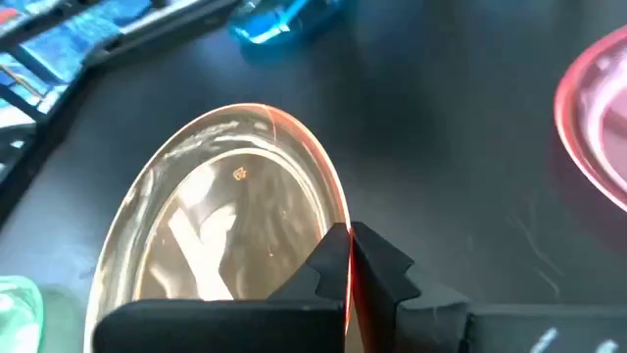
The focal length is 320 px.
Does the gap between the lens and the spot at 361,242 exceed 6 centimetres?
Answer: yes
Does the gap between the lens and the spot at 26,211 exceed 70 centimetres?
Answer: no
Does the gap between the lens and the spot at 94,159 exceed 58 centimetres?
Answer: no
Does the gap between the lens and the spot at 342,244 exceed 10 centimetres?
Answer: no
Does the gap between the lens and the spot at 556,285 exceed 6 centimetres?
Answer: yes
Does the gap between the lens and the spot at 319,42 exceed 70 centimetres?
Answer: no
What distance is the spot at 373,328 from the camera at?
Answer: 7.4 centimetres
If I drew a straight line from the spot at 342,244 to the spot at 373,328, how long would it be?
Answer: 2.2 centimetres
